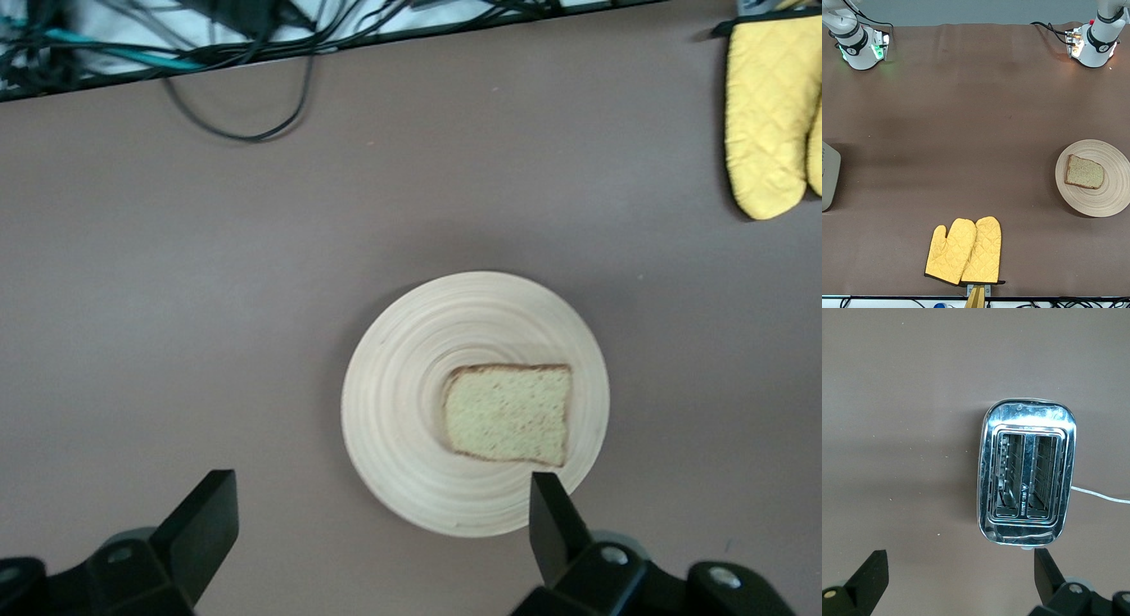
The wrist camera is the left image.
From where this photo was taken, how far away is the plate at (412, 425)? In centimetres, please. Its depth is about 57.6 centimetres.
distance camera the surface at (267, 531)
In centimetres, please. 58.5 centimetres from the camera.
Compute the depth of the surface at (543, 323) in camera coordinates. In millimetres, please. 561 millimetres.
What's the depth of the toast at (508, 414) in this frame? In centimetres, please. Maybe 56.5 centimetres.
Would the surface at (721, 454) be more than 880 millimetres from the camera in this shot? no
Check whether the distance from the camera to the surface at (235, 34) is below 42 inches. yes
